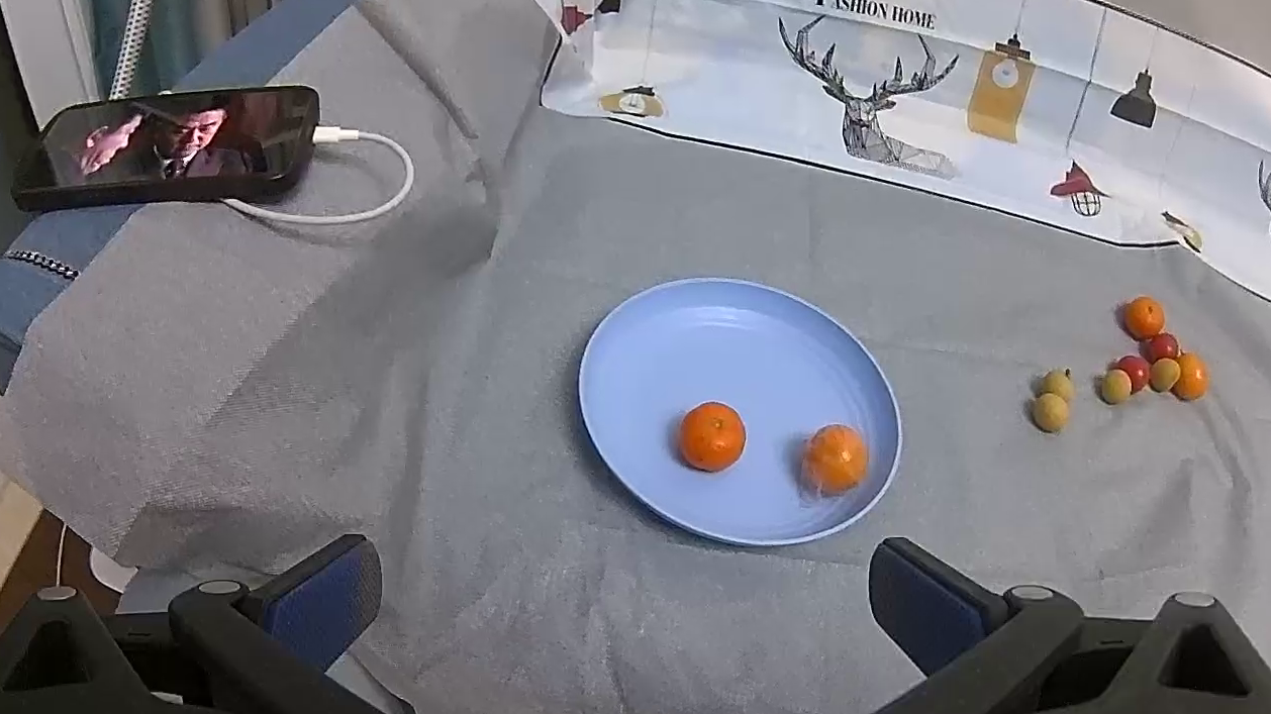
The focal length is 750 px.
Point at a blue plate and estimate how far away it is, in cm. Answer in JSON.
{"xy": [682, 345], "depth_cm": 47.8}
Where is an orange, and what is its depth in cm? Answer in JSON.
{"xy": [710, 432], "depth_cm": 41.2}
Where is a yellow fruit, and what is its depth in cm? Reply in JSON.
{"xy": [1047, 409], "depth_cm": 47.5}
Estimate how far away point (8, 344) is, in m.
0.23
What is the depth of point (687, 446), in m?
0.41
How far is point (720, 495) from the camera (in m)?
0.41
